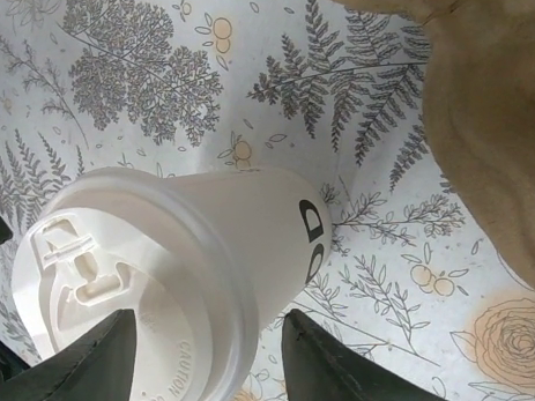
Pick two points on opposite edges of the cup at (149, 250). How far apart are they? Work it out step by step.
Real size: about 7.5 cm
Edges: (66, 188), (259, 333)
Size in pixels = sqrt((259 - 66)^2 + (333 - 188)^2) = 241 px
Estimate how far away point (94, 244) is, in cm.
15.2
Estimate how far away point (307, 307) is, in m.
0.26
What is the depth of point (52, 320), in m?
0.17
